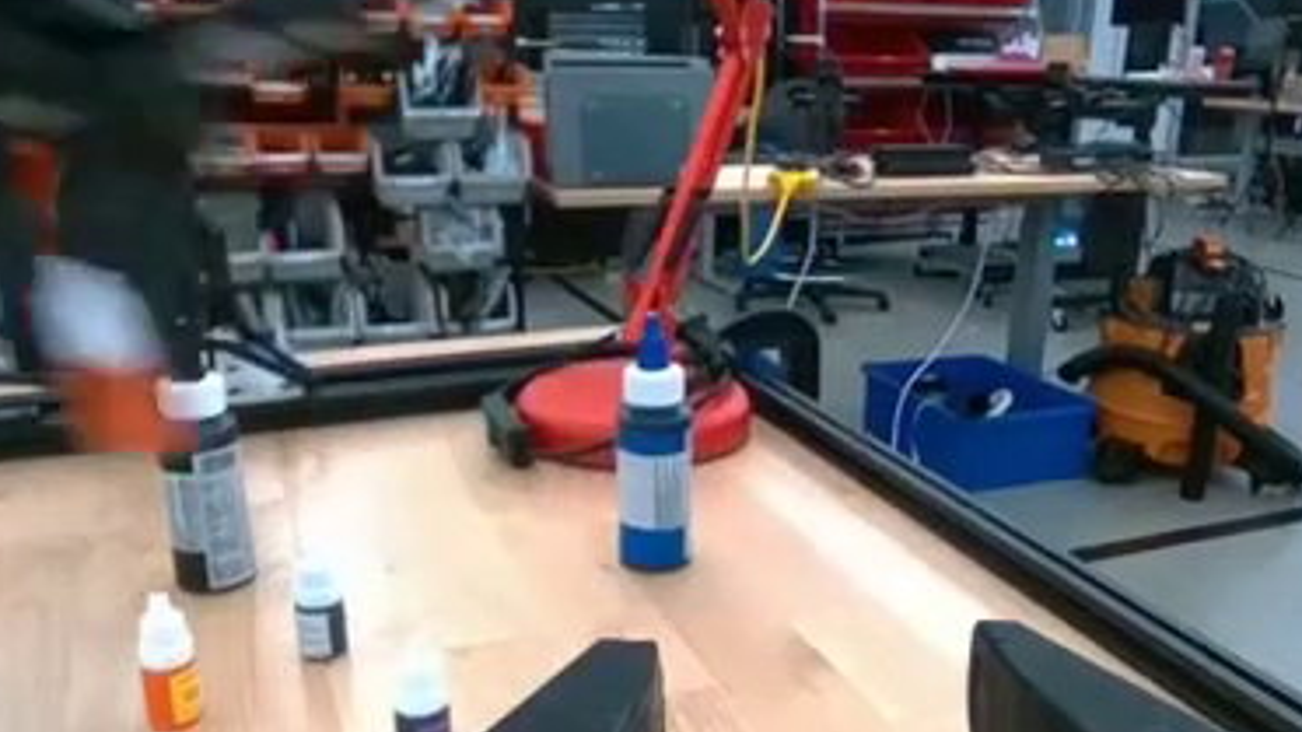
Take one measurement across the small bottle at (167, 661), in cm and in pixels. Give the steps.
Actual size ≈ 5.1 cm
Opposite edges: (156, 593), (180, 731)
Apparent size = √((180 − 156)² + (731 − 593)²) = 140 px
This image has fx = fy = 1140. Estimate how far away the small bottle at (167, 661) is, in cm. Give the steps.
Distance = focal length × actual size ÷ apparent size = 1140 × 5.1 ÷ 140 = 41.5 cm
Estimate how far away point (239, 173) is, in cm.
224.2
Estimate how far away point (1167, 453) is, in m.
2.973
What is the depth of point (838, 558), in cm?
55.2
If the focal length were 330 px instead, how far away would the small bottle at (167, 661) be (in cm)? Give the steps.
Distance = focal length × actual size ÷ apparent size = 330 × 5.1 ÷ 140 = 12.0 cm
